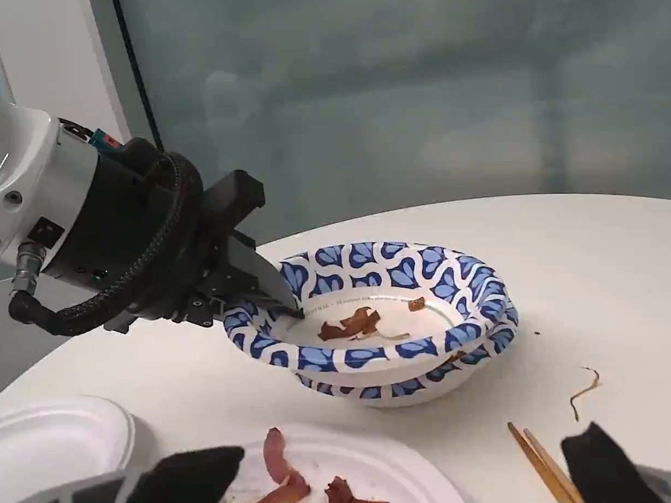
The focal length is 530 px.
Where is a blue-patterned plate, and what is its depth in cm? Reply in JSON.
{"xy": [380, 276], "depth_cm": 43.0}
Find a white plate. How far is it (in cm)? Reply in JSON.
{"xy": [394, 471], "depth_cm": 30.6}
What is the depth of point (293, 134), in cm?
105.9
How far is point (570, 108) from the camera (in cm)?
79.7
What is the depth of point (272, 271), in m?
0.357
